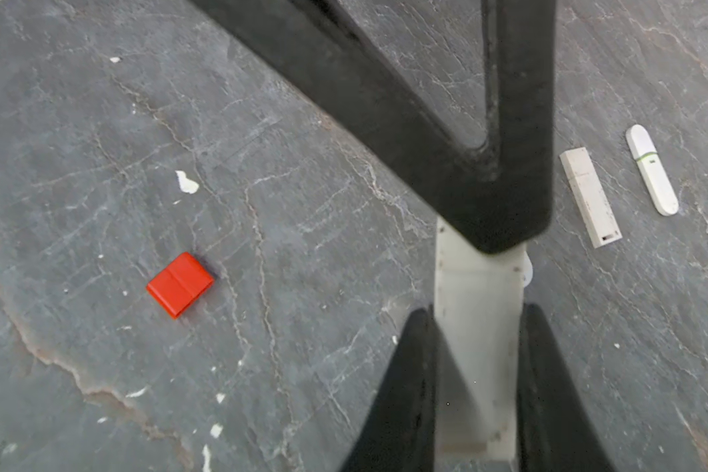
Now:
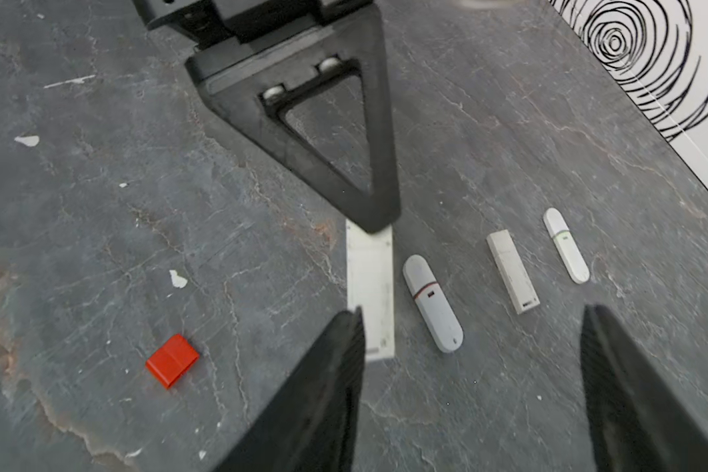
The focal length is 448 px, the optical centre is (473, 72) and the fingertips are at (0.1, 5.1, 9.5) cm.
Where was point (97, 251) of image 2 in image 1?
[83, 141]
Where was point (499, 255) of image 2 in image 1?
[575, 177]
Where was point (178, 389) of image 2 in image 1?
[189, 318]
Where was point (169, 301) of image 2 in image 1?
[176, 208]
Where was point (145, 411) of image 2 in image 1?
[148, 343]
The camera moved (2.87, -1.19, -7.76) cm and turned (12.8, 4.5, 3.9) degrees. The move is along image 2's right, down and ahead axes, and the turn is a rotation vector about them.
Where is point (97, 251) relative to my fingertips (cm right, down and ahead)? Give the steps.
Same point in image 1: (83, 141)
Lens distortion: small
With the camera's turn undone = (83, 141) rotated by (-12.8, -4.5, -3.9) degrees = (-6, 292)
Disparity in x = -6 − 97 = -103 px
Pixels from centre = -6 − 473 = -479 px
Depth = (focal length × move right − pixels from centre × move ahead) / disparity = (448 × 2.87 − (-479) × (-7.76)) / (-103) = (1285.76 − 3717.04) / (-103) = -2431.28 / (-103) = 23.6 cm
Right of the camera ≈ -19.9 cm
Down from the camera ≈ 8.8 cm
Offset = (right, down, depth) − fingertips = (-19.9, 8.8, 23.6) − (0.1, 5.1, 9.5) = (-20.0, 3.7, 14.1) cm
If I closed now, would that point be between the fingertips? no
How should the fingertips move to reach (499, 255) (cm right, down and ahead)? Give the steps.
Same point in image 1: (575, 177)
Lens distortion: small
With the camera's turn undone = (575, 177) rotated by (-12.8, -4.5, -3.9) degrees = (556, 281)
Disparity in x = 556 − 499 = 57 px
Pixels from centre = 556 − 473 = 83 px
Depth = (focal length × move right − pixels from centre × move ahead) / disparity = (448 × 2.87 − 83 × (-7.76)) / 57 = (1285.76 − (-644.08)) / 57 = 1929.84 / 57 = 33.9 cm
Right of the camera ≈ 2.0 cm
Down from the camera ≈ 12.9 cm
Offset = (right, down, depth) − fingertips = (2.0, 12.9, 33.9) − (0.1, 5.1, 9.5) = (1.9, 7.8, 24.4) cm
If I closed now, would that point be between the fingertips? no
